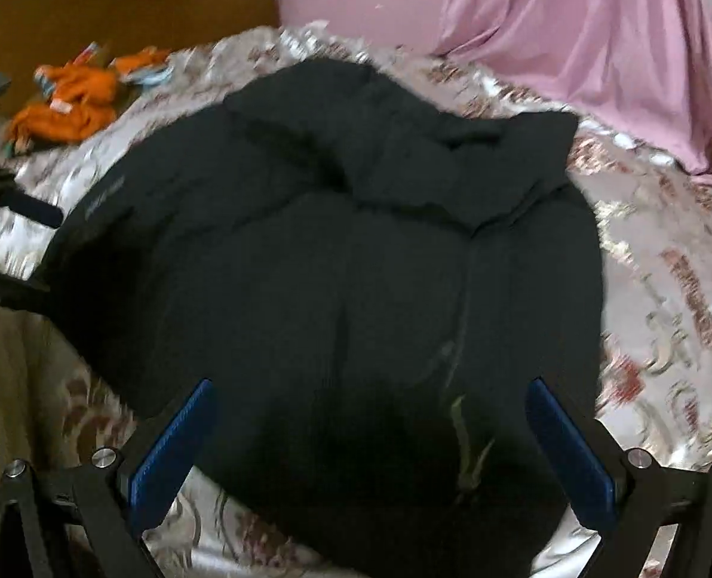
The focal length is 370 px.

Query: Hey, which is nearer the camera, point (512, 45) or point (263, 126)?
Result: point (263, 126)
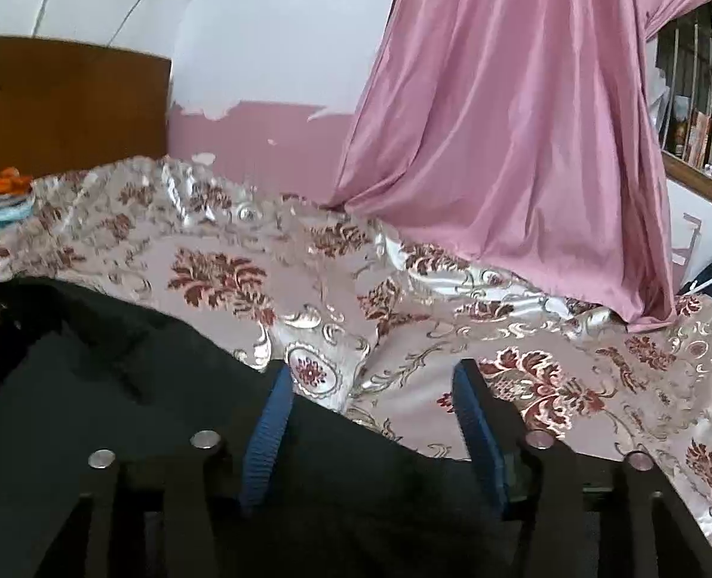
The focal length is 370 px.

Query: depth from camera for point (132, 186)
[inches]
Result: ~41.5 inches
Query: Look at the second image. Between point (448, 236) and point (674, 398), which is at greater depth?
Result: point (448, 236)
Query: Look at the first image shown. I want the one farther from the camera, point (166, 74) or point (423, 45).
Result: point (423, 45)
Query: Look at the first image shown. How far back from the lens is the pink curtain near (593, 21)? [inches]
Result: ~29.5 inches
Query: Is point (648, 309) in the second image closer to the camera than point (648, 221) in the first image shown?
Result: nope
